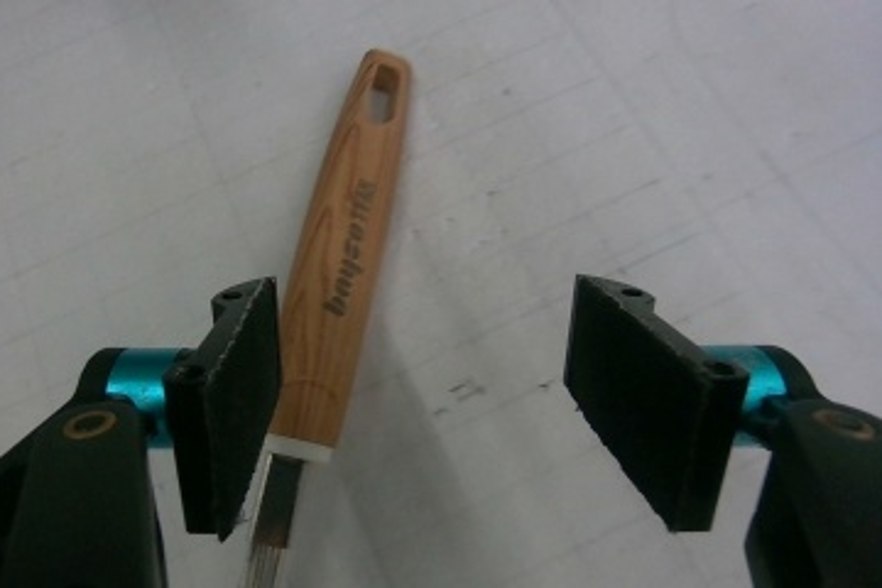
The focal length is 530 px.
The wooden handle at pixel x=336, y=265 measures 2 cm across.
